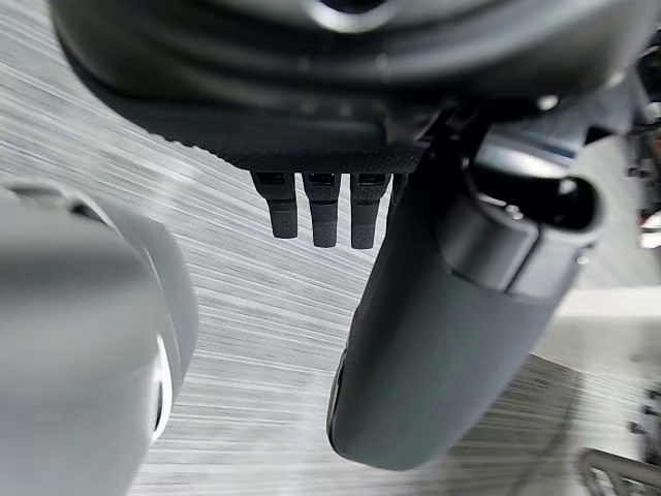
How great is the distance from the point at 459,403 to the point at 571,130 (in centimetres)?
5.1

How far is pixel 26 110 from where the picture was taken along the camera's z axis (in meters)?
0.462

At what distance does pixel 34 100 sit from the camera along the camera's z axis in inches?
18.43

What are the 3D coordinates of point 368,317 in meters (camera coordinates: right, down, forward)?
(0.005, 0.011, 0.060)

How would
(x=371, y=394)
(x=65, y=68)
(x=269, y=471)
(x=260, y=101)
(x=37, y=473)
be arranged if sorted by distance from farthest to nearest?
(x=269, y=471) → (x=65, y=68) → (x=37, y=473) → (x=371, y=394) → (x=260, y=101)

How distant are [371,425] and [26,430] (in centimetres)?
19.6

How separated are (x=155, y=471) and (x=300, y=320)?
0.366 metres

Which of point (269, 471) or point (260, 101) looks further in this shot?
point (269, 471)

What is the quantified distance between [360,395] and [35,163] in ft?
2.138

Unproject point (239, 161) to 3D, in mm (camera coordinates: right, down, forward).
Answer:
(-23, -22, 68)

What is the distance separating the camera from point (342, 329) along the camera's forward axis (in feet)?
2.535

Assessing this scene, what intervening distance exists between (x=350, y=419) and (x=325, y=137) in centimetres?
6.4

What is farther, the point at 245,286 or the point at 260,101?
the point at 245,286

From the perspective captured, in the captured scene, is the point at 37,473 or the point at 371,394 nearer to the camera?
the point at 371,394

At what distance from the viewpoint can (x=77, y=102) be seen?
1.646 feet

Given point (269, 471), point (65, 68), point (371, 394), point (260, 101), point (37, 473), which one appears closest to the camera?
point (260, 101)

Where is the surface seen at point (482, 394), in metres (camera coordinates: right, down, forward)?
(0.027, 0.026, 0.060)

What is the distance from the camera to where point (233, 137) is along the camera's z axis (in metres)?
0.054

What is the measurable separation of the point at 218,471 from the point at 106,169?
581mm

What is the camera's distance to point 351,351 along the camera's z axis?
0.067m

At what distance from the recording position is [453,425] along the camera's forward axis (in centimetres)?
6.6

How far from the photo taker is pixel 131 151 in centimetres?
54.2

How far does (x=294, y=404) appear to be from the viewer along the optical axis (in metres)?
0.680
